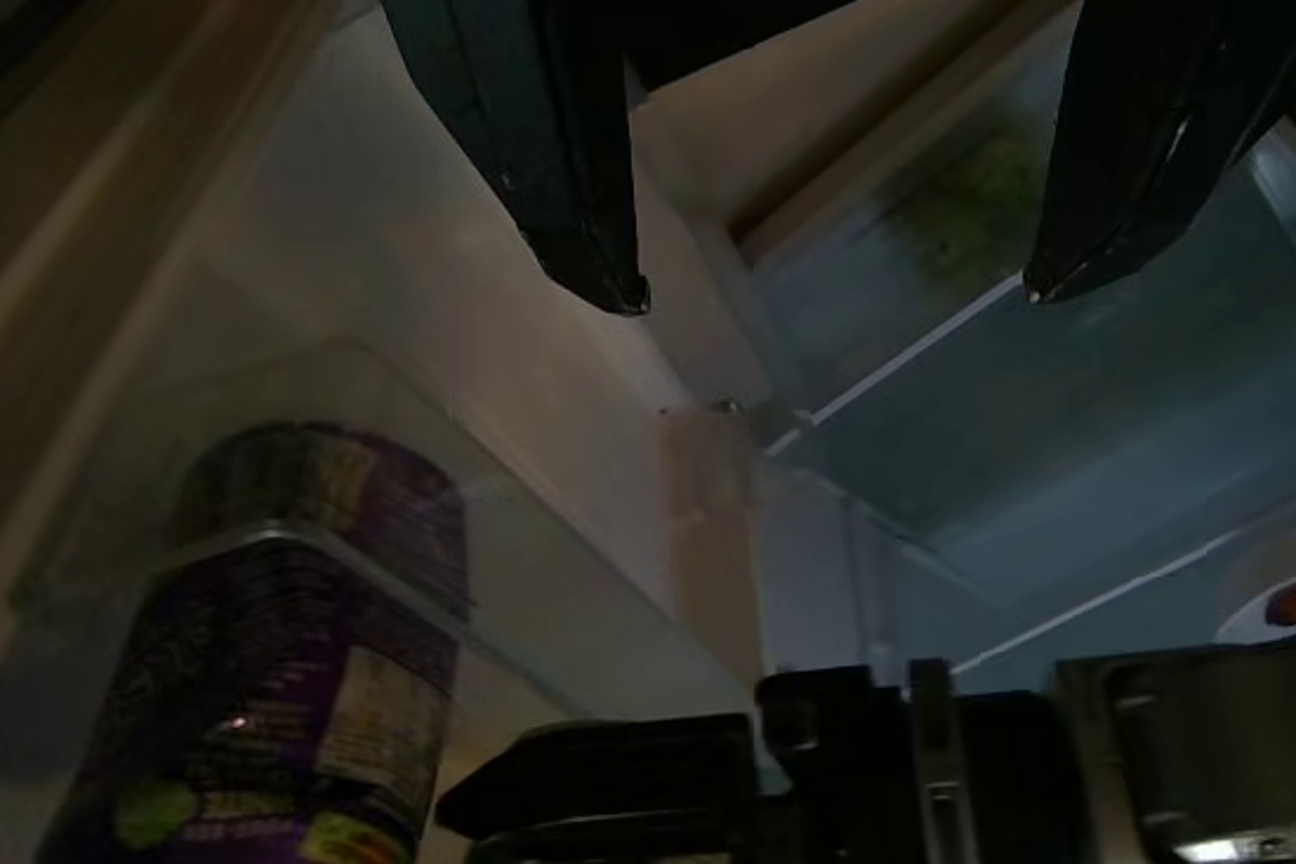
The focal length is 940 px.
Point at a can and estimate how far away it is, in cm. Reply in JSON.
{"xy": [243, 811], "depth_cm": 15.1}
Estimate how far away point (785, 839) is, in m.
0.20
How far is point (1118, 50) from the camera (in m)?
0.08
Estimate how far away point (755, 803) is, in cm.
19.9
